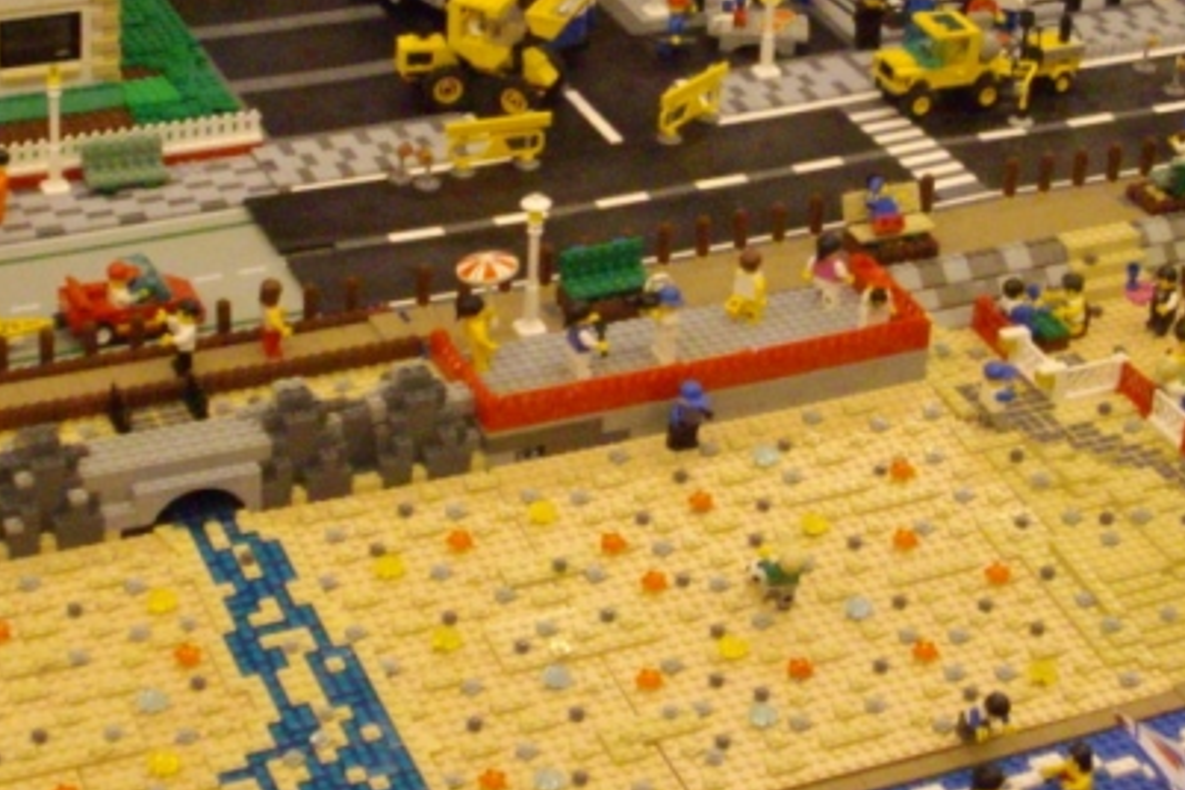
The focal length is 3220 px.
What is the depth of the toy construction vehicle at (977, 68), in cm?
198.8
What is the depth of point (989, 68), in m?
1.970
